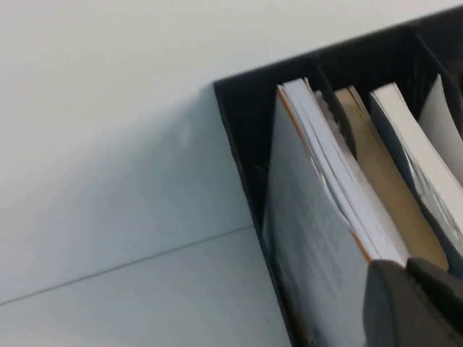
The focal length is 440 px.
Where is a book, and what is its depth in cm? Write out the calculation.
Location: (375, 160)
Opposite edges: (374, 189), (400, 175)
Size in the image = sqrt((400 - 374)^2 + (189 - 175)^2) = 30 px
True size: about 2.2 cm
Depth = focal length * true size / size in the image = 440 * 2.2 / 30 = 32.3 cm
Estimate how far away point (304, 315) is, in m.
0.465
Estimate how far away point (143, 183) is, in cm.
44.8
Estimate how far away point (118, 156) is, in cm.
40.2
